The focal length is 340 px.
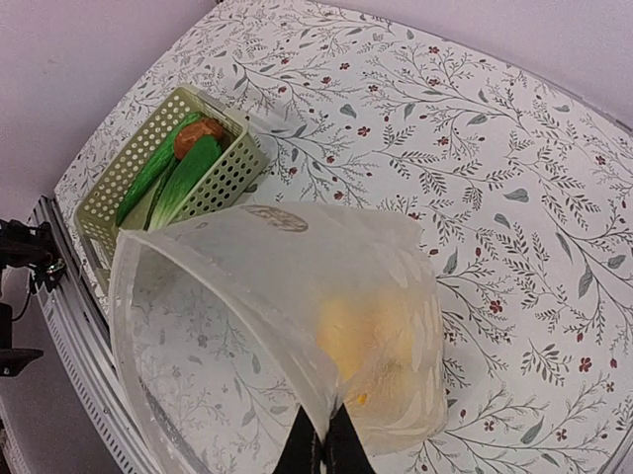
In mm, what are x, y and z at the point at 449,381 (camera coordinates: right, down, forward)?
(135, 150, 307)

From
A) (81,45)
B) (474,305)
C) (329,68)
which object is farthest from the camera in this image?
(81,45)

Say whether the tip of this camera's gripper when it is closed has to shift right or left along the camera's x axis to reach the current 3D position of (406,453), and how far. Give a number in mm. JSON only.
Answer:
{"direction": "right", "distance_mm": 90}

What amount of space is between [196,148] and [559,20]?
0.520 m

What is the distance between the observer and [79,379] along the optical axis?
0.448 m

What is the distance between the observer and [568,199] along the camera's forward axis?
32.4 centimetres

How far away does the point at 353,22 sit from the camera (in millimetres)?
530

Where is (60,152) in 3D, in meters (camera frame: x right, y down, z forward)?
(-0.663, -0.214, 0.677)

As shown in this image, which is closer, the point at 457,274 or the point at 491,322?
the point at 491,322

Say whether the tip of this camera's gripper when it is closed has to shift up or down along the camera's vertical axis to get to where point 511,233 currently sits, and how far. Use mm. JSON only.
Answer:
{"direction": "up", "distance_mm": 54}

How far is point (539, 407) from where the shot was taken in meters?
0.266

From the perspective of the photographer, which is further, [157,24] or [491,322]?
[157,24]

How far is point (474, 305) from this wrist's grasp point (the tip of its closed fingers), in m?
0.284

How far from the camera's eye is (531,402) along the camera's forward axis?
0.888 ft

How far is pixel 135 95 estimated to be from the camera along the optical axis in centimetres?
67.5

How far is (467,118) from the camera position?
15.69 inches

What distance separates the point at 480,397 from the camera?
291mm

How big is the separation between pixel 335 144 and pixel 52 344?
0.641 m

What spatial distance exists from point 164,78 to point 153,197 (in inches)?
14.17

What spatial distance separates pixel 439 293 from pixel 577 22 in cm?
38.9

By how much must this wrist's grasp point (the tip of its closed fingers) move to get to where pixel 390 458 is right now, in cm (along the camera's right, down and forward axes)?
(7.4, 18.2, 20.2)

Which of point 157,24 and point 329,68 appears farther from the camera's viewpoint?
point 157,24

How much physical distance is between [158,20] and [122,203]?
53.7 centimetres

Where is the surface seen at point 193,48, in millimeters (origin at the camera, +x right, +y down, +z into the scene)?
(-288, -433, 664)

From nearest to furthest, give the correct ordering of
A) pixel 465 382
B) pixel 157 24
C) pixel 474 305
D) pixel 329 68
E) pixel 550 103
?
pixel 465 382
pixel 474 305
pixel 550 103
pixel 329 68
pixel 157 24

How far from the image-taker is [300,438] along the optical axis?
0.069 m

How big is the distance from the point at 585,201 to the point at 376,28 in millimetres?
433
